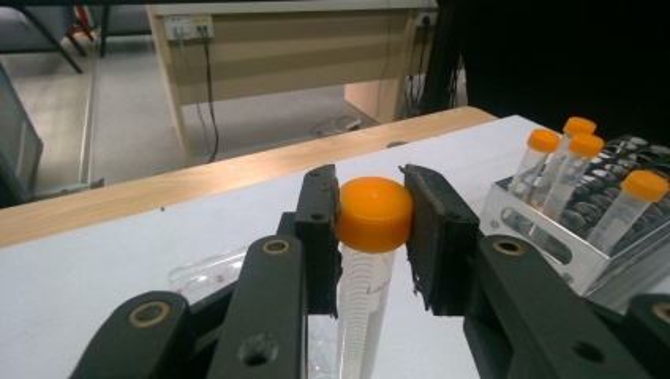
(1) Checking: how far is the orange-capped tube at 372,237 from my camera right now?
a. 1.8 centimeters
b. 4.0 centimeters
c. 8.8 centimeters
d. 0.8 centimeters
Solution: c
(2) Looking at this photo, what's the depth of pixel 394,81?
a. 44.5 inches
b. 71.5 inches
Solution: b
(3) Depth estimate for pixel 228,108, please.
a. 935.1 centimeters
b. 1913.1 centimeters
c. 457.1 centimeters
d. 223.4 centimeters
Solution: d
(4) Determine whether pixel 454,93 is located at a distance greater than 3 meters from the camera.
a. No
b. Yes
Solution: a
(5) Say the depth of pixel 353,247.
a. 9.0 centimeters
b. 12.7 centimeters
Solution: a
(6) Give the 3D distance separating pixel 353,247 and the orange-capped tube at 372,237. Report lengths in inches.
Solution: 0.2 inches
